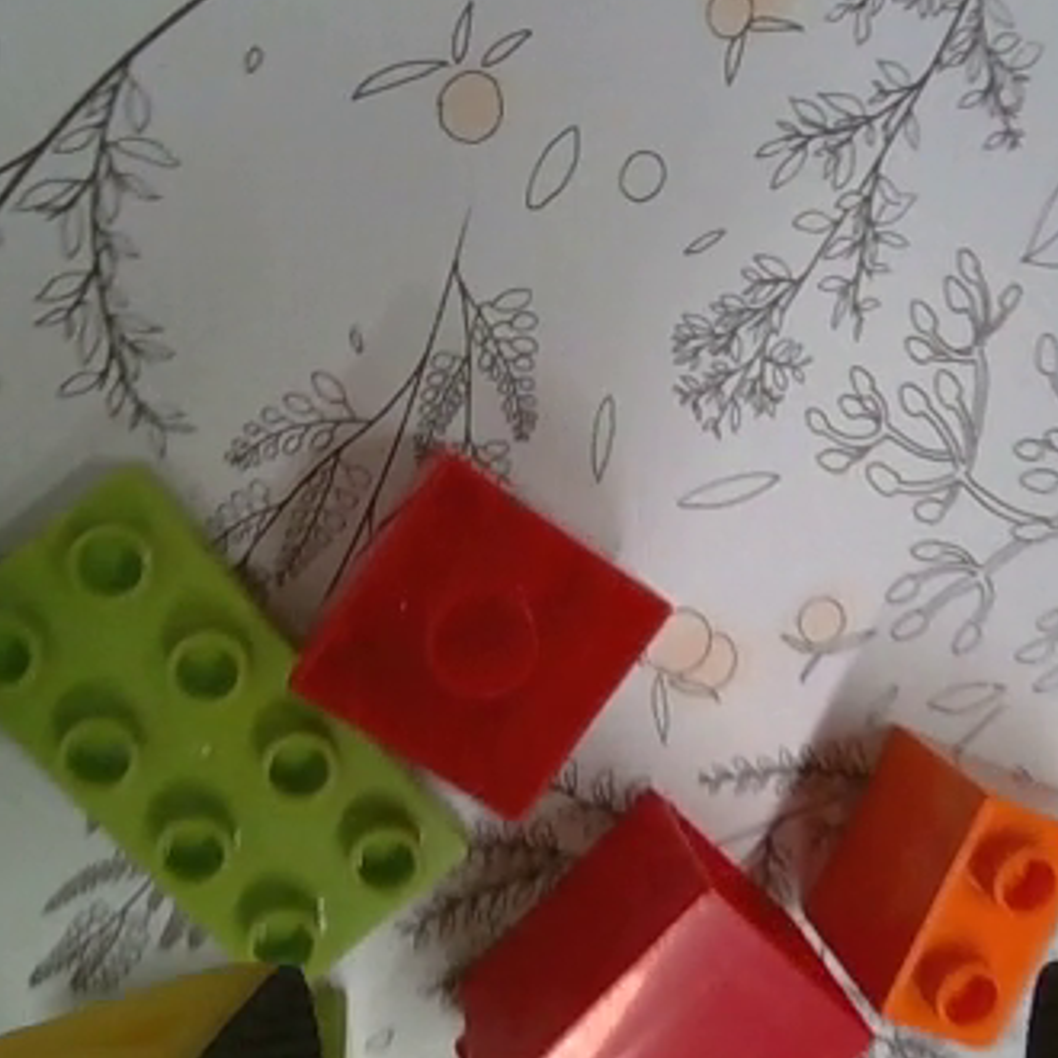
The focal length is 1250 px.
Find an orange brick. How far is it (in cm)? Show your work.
Location: (960, 880)
Endpoints: (878, 1011), (996, 783)
Size in pixels = √((996 - 878)² + (1011 - 783)²) = 257 px
Actual size ≈ 3.2 cm
Depth = focal length · actual size / size in pixels = 1250 · 3.2 / 257 = 15.6 cm
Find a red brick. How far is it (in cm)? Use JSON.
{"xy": [671, 1030], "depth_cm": 14.5}
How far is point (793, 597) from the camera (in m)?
0.17
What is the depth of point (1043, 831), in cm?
15.4
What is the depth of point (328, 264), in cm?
15.1
